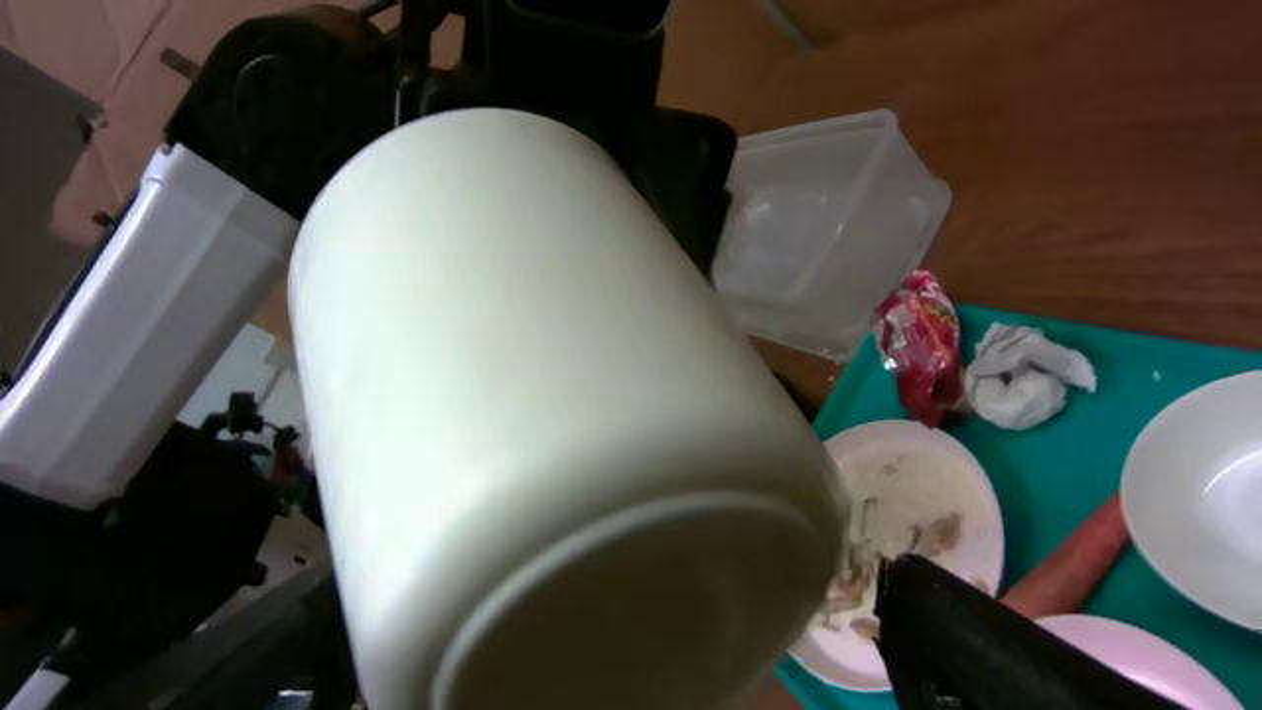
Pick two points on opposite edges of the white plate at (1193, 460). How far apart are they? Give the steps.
Physical span: about 9.6 cm
Edges: (1191, 393), (1191, 598)
Span in the image = 598 - 393 = 205 px
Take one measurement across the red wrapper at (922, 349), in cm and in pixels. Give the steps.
Physical span: about 5.3 cm
Edges: (885, 361), (958, 338)
Span in the image = sqrt((958 - 885)^2 + (361 - 338)^2) = 77 px
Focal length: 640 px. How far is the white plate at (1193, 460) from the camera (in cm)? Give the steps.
Distance = focal length * physical span / span in the image = 640 * 9.6 / 205 = 30.0 cm
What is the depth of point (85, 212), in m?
0.750
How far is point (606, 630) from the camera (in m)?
0.066
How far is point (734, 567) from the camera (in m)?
0.068
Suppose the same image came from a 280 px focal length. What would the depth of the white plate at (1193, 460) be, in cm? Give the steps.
Distance = focal length * physical span / span in the image = 280 * 9.6 / 205 = 13.1 cm
